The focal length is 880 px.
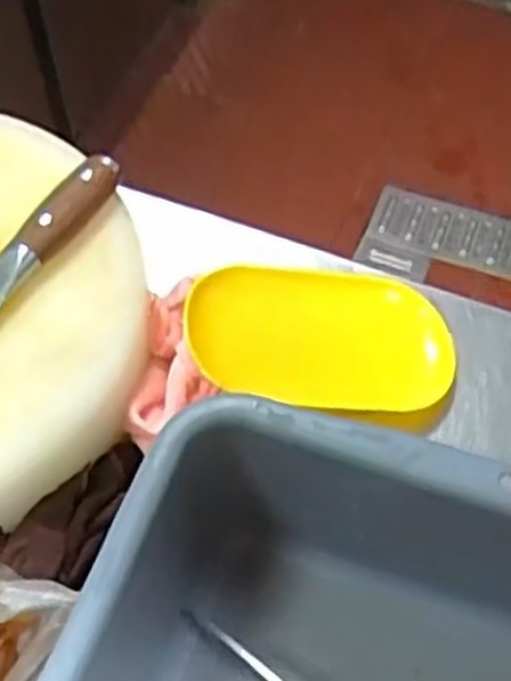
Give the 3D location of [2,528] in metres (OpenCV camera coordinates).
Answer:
(-0.160, 0.121, 0.560)

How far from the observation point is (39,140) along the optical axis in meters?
0.666

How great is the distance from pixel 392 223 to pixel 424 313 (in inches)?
55.44

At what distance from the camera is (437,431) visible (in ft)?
2.067

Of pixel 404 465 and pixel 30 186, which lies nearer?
pixel 404 465

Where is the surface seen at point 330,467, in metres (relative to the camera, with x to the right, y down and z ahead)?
(0.041, 0.069, 0.474)

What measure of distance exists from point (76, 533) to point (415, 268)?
1579 mm

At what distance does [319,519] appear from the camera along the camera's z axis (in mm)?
522

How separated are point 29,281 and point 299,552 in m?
0.250

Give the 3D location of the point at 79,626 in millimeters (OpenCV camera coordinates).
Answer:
(-83, 135, 408)

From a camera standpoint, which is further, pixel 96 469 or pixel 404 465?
pixel 96 469

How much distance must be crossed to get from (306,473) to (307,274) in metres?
0.206

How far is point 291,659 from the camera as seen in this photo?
539 mm

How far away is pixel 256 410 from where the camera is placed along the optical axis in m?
0.471

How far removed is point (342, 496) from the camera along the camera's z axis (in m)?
0.492

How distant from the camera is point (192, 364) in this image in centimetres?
60.2

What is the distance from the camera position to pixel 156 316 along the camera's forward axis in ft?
2.059

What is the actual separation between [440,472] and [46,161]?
36.8 centimetres

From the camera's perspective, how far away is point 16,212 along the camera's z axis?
0.624 metres

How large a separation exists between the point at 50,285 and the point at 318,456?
233 mm
